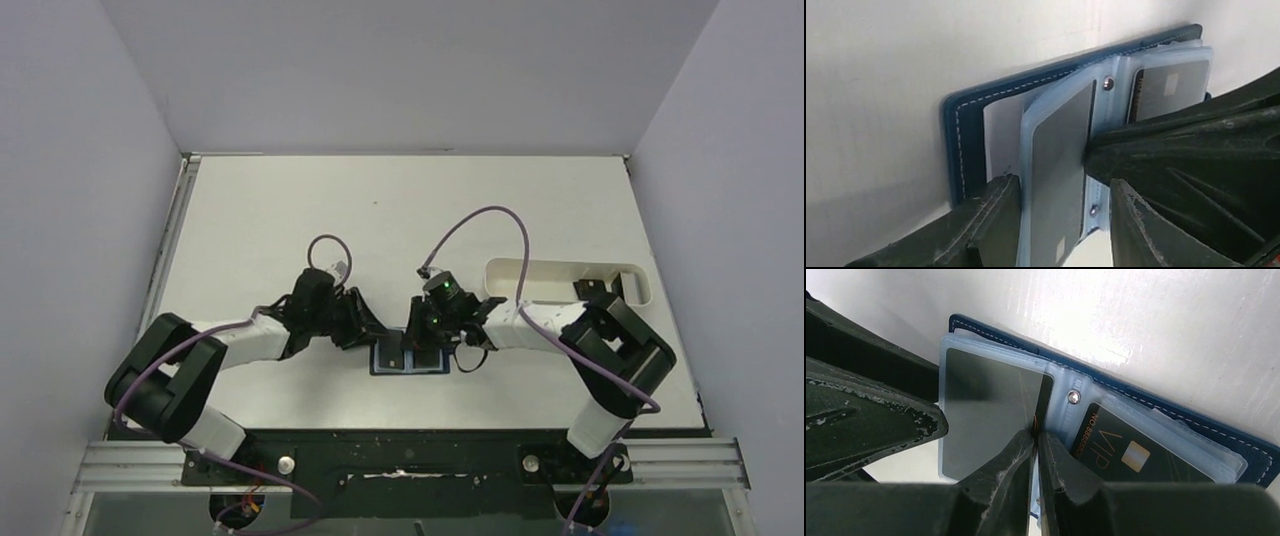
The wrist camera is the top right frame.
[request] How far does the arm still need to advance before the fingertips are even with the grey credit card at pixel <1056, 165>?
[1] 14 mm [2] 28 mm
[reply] [1]
